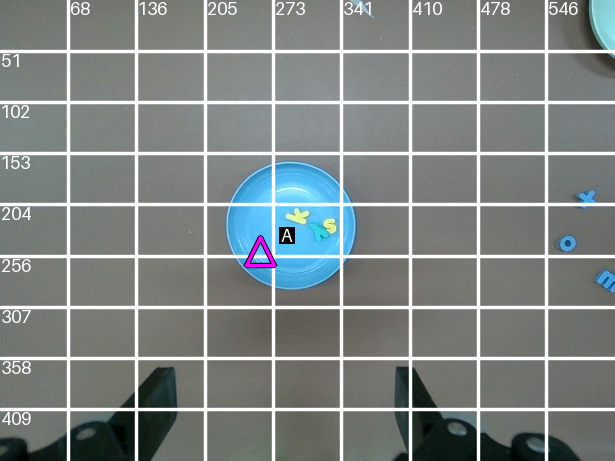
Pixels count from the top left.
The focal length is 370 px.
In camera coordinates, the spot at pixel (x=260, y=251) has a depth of 0.59 metres.
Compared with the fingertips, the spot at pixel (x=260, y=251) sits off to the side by 0.07 metres left.
